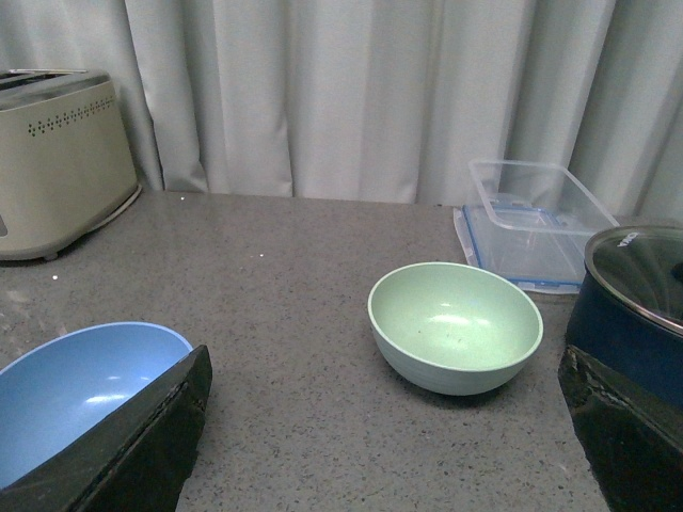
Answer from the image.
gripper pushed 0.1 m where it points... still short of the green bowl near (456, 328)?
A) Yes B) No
A) Yes

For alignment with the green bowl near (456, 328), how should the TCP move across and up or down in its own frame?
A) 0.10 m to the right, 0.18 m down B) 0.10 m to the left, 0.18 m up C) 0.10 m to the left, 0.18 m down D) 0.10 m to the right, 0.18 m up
A) 0.10 m to the right, 0.18 m down

